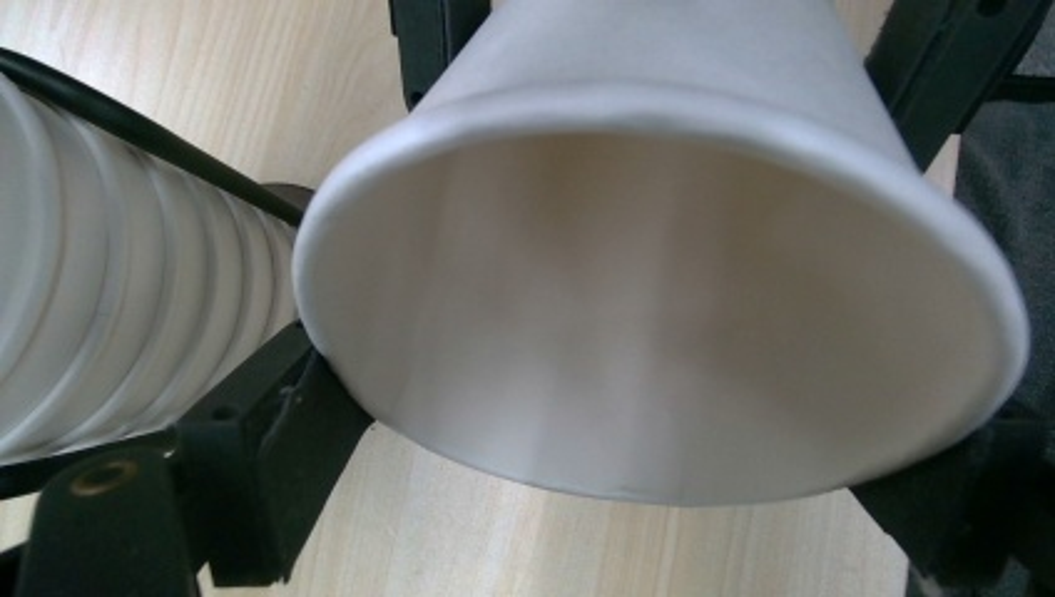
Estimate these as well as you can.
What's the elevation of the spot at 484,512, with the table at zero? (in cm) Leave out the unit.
0.0
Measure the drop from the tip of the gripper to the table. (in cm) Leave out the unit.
10.5
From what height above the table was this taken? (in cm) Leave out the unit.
21.8
